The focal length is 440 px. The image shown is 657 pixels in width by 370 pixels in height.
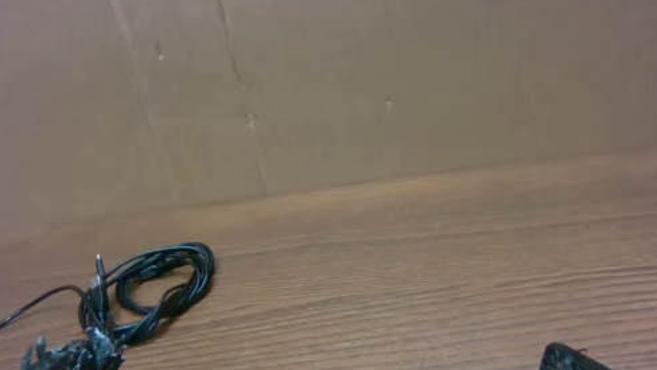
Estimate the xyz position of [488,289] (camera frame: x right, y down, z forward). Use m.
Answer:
(0.138, 0.091, 0.375)

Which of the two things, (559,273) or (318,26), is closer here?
(559,273)

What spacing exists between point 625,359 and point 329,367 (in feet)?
0.668

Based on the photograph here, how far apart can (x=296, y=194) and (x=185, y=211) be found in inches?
6.78

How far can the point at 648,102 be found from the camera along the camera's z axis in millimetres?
554

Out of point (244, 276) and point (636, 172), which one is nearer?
point (244, 276)

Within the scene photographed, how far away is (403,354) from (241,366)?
0.423 ft

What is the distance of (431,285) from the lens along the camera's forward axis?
39.4cm

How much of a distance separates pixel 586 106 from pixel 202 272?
0.513m

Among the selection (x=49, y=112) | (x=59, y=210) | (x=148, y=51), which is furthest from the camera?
(x=59, y=210)

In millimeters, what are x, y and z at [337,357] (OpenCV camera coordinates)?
(7, 134, 335)

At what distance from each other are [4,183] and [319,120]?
1.699ft

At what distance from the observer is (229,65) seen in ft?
1.924

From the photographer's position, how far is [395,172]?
623mm

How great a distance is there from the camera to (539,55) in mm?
545

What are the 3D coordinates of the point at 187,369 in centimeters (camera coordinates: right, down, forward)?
(-11.6, 15.2, 35.2)

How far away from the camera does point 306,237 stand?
518 mm

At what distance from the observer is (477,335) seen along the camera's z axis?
0.330m

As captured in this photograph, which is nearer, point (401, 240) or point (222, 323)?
point (222, 323)

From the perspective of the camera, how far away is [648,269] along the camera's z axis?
1.185 feet

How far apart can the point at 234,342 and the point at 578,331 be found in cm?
27.2

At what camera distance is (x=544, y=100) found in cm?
56.6

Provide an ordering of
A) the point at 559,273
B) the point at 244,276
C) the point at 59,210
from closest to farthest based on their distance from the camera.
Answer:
the point at 559,273 → the point at 244,276 → the point at 59,210
